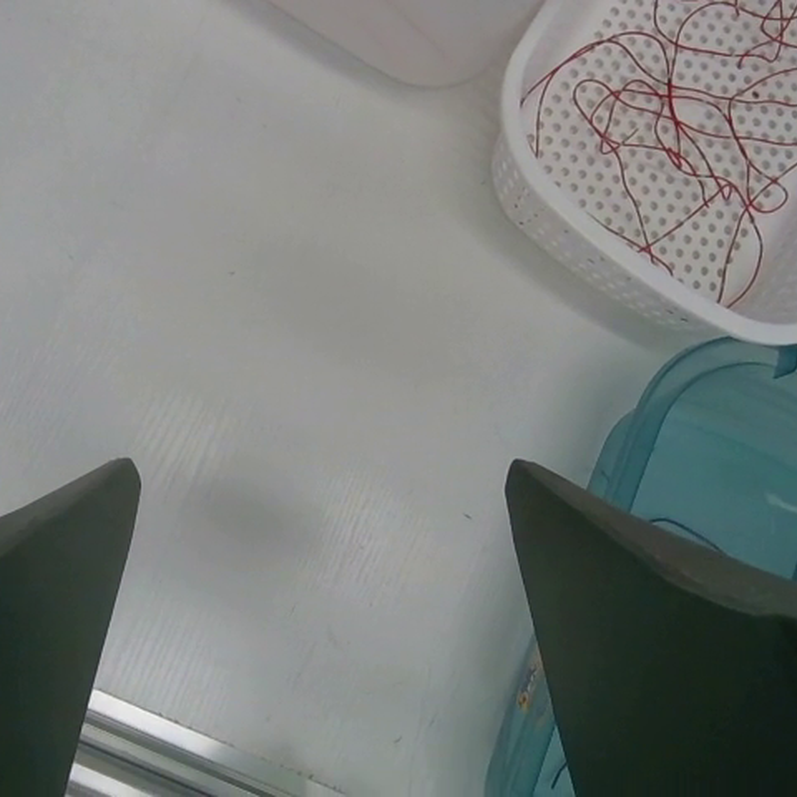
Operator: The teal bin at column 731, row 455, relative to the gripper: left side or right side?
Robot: Right.
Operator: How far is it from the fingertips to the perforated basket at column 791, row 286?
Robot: 39.9 cm.
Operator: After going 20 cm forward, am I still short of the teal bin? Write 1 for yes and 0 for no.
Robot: 0
